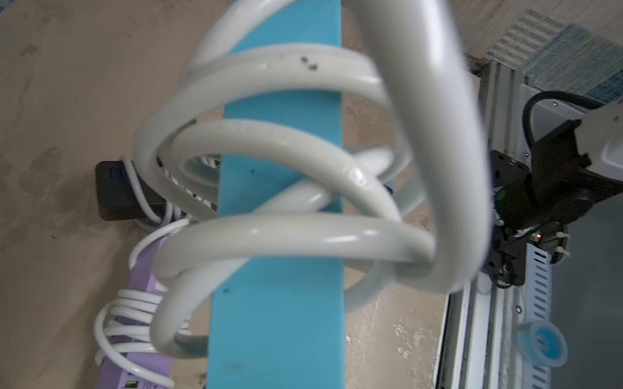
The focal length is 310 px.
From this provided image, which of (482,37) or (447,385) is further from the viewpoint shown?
(482,37)

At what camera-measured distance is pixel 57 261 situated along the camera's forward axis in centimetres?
28.9

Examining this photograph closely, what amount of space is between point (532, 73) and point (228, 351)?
2.521 feet

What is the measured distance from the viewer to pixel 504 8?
23.11 inches

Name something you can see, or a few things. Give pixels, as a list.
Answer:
- thick white cord [301,232]
- blue power strip [277,356]

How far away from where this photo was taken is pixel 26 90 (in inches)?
13.73

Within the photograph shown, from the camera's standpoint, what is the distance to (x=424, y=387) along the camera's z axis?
35.9 cm

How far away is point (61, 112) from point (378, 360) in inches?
18.52

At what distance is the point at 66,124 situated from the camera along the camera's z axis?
0.348 meters

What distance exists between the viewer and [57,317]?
271 millimetres

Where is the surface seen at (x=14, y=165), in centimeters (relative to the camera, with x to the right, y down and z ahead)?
(-33.6, -3.1, 31.2)

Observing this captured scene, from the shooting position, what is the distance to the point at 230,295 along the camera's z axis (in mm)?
64

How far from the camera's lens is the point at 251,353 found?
2.42 inches

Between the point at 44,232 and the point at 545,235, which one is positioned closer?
the point at 44,232

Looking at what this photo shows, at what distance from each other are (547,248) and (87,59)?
68.2 cm

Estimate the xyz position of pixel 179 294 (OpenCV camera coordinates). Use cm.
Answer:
(-2.8, 2.0, 6.0)

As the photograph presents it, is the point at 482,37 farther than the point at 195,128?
Yes

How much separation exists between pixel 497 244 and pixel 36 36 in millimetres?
669
